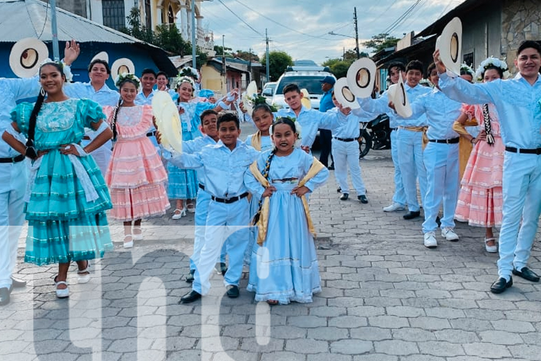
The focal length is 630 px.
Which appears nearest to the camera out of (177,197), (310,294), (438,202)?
(310,294)

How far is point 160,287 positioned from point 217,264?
2.90 feet

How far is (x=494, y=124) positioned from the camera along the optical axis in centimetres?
642

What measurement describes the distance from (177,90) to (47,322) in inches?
211

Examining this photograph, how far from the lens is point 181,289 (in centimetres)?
526

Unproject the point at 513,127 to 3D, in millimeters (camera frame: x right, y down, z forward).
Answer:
(1975, -427, 5147)

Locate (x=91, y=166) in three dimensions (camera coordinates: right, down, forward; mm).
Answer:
(-1478, -114, 5219)

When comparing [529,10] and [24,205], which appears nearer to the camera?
[24,205]

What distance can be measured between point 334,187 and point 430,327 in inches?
268

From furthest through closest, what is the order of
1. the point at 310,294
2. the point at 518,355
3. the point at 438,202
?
the point at 438,202
the point at 310,294
the point at 518,355

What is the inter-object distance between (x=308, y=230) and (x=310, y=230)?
0.02 meters

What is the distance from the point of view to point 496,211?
6.30 m

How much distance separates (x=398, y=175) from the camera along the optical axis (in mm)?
8651

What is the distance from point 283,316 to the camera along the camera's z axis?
460 cm

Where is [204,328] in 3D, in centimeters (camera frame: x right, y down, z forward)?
(-45, 102, 433)

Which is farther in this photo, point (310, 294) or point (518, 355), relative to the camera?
point (310, 294)

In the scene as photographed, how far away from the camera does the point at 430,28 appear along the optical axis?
20968 mm

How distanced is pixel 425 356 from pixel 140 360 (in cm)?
172

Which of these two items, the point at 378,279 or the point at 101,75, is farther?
the point at 101,75

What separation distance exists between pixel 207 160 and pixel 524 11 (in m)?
13.6

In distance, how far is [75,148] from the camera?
5090 millimetres

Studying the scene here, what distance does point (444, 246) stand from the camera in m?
6.61

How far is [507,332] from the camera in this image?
4.13 m
